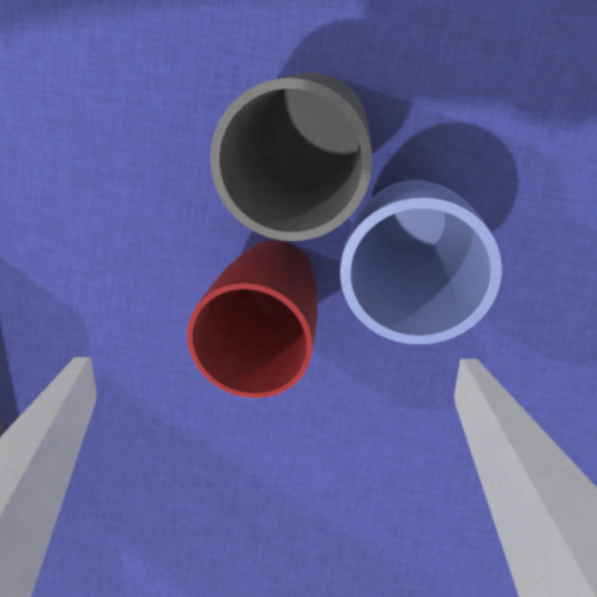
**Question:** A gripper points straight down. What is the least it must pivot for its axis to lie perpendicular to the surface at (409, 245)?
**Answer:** 0°

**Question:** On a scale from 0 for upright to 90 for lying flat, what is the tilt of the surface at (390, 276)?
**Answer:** 11°

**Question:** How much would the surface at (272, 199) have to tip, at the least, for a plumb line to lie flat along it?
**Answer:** 2°

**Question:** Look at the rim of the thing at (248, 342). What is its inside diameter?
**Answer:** 45 millimeters

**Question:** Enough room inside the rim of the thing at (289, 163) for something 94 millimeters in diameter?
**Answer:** No

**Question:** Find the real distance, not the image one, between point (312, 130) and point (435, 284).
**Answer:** 85 millimeters

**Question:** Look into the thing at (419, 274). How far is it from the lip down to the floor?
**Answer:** 65 millimeters

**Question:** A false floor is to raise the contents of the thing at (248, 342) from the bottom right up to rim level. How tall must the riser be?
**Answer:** 64 millimeters

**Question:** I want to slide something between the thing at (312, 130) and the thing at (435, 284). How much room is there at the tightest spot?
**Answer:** 5 millimeters

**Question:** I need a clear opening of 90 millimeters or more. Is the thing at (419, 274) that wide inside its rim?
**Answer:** No

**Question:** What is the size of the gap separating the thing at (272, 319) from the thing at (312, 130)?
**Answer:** 20 millimeters

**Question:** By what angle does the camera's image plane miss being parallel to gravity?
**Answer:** 66°

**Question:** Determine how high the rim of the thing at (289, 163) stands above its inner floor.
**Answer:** 68 millimeters

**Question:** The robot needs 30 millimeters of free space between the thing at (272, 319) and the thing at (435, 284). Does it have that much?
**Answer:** No

